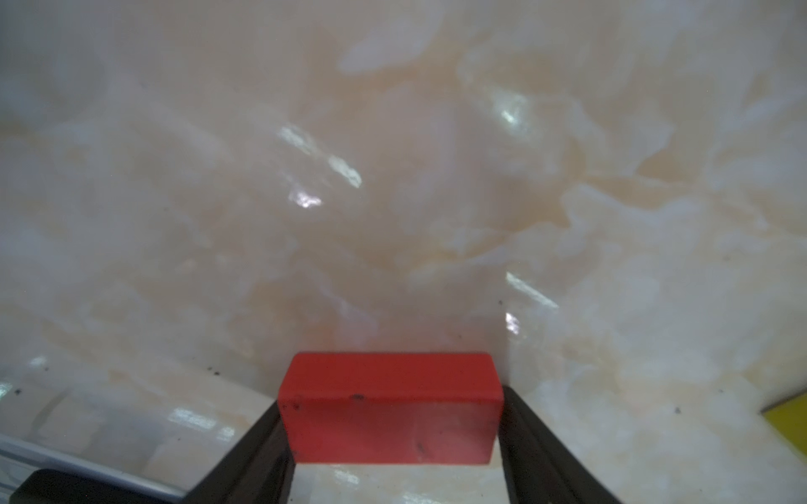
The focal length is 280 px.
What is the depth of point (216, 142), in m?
0.06
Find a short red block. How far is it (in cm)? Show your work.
Position in the image: (368, 408)
Opposite edges: (280, 408), (502, 408)
Apparent span = 502 - 280 = 222 px
True span ≈ 6.2 cm
Depth = focal length × true span / apparent span = 280 × 6.2 / 222 = 7.8 cm
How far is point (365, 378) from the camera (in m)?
0.08
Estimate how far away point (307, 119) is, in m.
0.06
